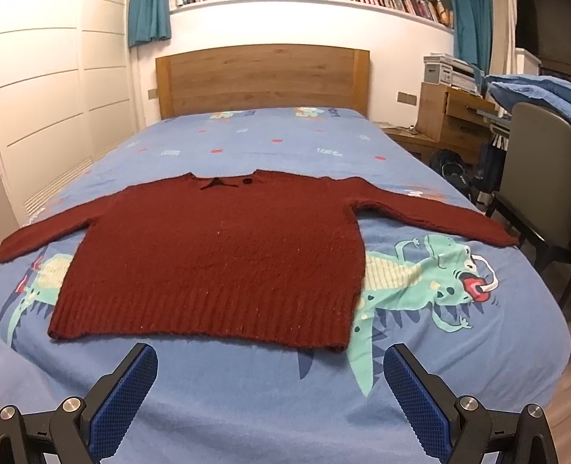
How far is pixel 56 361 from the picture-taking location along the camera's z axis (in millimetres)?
227

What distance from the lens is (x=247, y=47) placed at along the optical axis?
5.439 feet

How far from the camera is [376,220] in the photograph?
50.3 cm

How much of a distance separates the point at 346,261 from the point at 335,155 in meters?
0.579

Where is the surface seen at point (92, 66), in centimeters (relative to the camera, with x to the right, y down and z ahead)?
(-121.4, -113.8, 119.4)

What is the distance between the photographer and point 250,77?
1.782 m

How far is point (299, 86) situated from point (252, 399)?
2.028 m

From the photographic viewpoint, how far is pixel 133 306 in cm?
31.0

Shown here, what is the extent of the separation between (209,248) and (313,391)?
0.843 ft

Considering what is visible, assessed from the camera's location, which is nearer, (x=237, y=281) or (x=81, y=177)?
(x=237, y=281)

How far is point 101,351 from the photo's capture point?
254 mm

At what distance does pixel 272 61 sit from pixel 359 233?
1.810m

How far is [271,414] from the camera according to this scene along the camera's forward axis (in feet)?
0.715

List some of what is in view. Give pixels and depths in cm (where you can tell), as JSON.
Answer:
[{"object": "bed", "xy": [278, 426], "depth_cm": 20.6}, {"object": "wooden desk", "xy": [449, 113], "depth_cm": 148.6}, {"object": "chair", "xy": [542, 175]}]

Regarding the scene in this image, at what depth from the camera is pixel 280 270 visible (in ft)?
1.199

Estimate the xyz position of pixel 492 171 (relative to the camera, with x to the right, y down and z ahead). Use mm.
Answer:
(1398, -458, 1424)

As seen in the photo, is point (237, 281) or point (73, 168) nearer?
point (237, 281)

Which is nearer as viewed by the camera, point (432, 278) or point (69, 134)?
point (432, 278)
